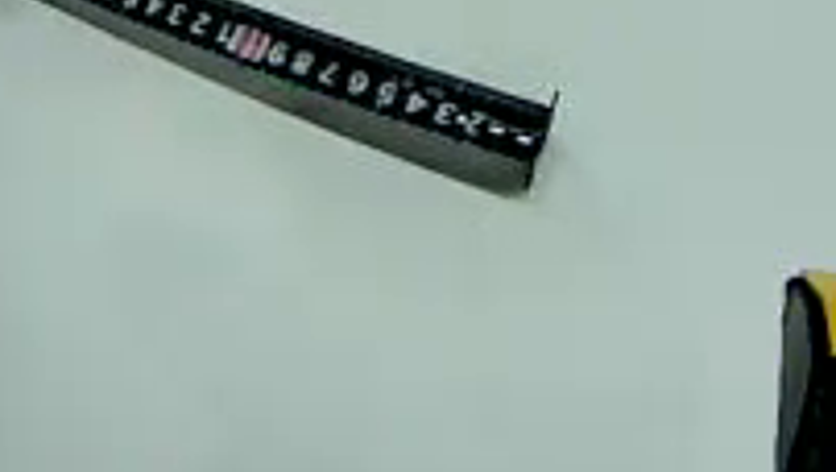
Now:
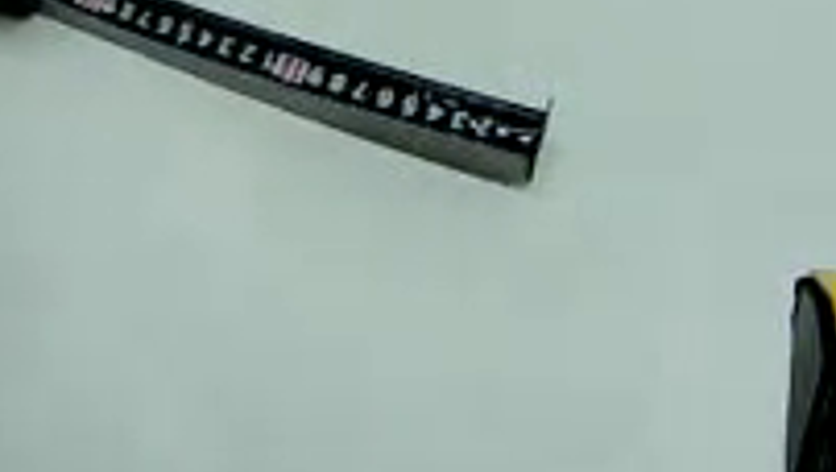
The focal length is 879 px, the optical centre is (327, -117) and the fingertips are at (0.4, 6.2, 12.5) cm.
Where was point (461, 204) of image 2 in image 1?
[453, 203]
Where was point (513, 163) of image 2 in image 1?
[508, 168]
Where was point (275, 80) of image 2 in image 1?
[229, 56]
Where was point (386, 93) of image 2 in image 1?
[360, 77]
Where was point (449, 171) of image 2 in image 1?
[431, 172]
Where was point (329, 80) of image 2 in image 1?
[292, 59]
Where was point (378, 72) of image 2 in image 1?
[352, 52]
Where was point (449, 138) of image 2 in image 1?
[430, 135]
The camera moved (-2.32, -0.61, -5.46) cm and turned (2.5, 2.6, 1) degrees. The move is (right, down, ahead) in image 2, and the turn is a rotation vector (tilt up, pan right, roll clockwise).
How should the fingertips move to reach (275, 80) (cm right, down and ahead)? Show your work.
In image 1: (229, 56)
Lens distortion: small
With the camera's turn undone = (229, 56) rotated by (-2.5, -2.6, -1) degrees = (191, 99)
Disparity in x = 191 - 275 = -84 px
Pixels from centre = 191 - 327 = -136 px
Depth = (focal length * move right - pixels from centre * move ahead) / disparity = (879 * (-2.32) - (-136) * (-5.46)) / (-84) = (-2039.28 - 742.56) / (-84) = -2781.84 / (-84) = 33.1 cm
Right of the camera ≈ -2.0 cm
Down from the camera ≈ 7.6 cm
Offset = (right, down, depth) - fingertips = (-2.0, 7.6, 33.1) - (0.4, 6.2, 12.5) = (-2.4, 1.4, 20.6) cm
Between the fingers? no
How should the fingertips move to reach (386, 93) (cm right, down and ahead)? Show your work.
In image 1: (360, 77)
Lens distortion: small
With the camera's turn undone = (360, 77) rotated by (-2.5, -2.6, -1) degrees = (324, 117)
Disparity in x = 324 - 386 = -62 px
Pixels from centre = 324 - 327 = -3 px
Depth = (focal length * move right - pixels from centre * move ahead) / disparity = (879 * (-2.32) - (-3) * (-5.46)) / (-62) = (-2039.28 - 16.38) / (-62) = -2055.66 / (-62) = 33.2 cm
Right of the camera ≈ 2.3 cm
Down from the camera ≈ 8.1 cm
Offset = (right, down, depth) - fingertips = (2.3, 8.1, 33.2) - (0.4, 6.2, 12.5) = (1.9, 1.9, 20.7) cm
Between the fingers? no
